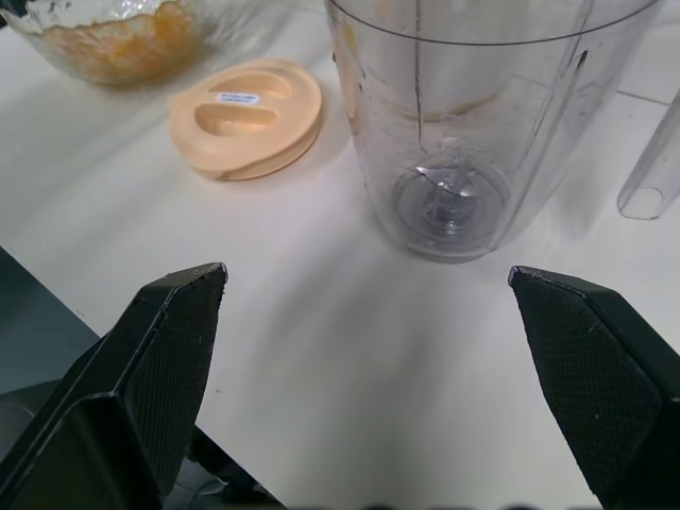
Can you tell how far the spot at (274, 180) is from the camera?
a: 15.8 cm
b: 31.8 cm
b
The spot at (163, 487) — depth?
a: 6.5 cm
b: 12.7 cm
a
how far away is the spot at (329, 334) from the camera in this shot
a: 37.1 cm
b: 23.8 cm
b
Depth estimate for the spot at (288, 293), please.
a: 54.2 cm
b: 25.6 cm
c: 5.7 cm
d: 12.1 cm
b
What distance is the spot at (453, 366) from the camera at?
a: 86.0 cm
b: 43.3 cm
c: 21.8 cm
c
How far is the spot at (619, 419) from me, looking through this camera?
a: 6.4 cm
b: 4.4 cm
a
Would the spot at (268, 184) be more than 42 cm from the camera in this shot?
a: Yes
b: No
b
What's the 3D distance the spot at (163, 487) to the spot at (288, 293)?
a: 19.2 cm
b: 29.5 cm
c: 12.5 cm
a
